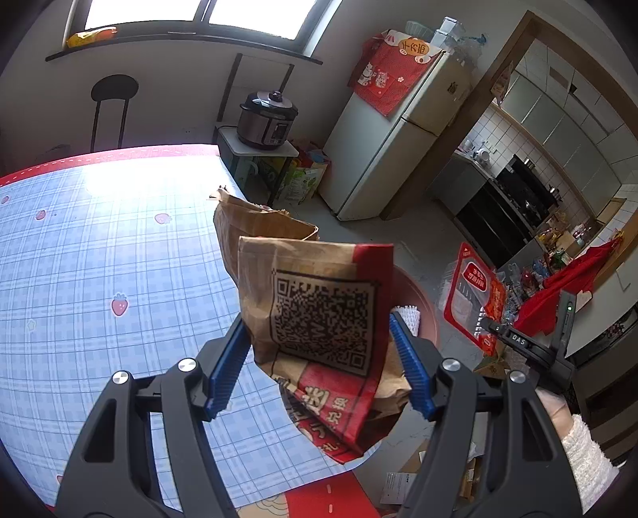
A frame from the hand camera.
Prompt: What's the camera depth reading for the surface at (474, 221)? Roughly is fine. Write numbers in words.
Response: One hundred three inches.

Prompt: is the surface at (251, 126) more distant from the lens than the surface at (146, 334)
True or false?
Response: True.

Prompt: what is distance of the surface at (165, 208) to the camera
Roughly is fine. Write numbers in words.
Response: Thirteen inches.

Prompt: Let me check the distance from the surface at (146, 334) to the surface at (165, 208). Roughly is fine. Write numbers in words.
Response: Eight inches.

